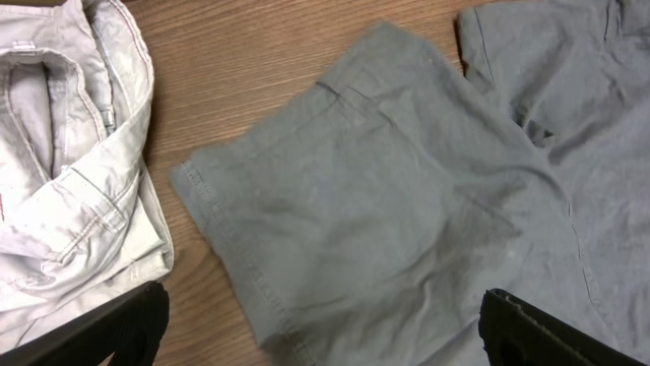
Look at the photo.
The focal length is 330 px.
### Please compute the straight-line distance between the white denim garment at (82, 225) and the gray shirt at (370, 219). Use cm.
22.7cm.

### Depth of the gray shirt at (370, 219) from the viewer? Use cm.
31.6cm.

